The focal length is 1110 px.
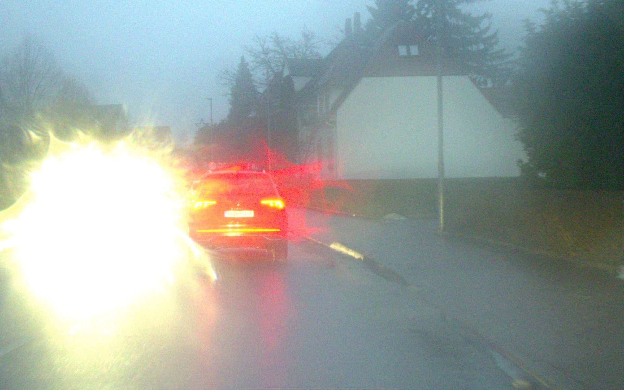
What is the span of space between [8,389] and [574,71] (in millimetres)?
10163

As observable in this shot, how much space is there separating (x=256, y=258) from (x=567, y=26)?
6.54 metres

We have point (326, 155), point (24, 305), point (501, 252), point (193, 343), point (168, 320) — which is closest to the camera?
point (193, 343)

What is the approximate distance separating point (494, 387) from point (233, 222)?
1126 cm

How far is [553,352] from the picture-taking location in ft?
30.8

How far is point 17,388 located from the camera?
817 centimetres

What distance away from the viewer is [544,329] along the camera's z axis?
1075 cm

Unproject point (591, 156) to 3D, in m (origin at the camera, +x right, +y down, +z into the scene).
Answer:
(4.20, -0.51, 16.56)

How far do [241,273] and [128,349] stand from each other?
911 cm

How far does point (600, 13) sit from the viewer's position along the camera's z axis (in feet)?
53.5

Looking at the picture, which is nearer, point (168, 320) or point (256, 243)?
point (168, 320)

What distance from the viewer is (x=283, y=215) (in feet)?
63.2

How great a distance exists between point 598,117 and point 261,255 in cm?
642

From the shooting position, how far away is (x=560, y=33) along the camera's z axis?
53.6 ft

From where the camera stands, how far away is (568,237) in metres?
17.2

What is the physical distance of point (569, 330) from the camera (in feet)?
34.7

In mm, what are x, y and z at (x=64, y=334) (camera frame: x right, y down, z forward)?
(-2428, 1409, 11001)

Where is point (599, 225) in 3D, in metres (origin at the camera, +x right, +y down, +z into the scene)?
(4.08, 0.48, 15.69)

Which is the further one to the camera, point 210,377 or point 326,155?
point 326,155

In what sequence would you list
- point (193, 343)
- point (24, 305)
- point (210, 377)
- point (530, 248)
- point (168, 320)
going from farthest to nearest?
point (530, 248) > point (24, 305) > point (168, 320) > point (193, 343) > point (210, 377)

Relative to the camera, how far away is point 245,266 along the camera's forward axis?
62.9ft

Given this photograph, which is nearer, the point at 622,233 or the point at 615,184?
the point at 622,233

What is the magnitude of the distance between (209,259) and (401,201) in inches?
622
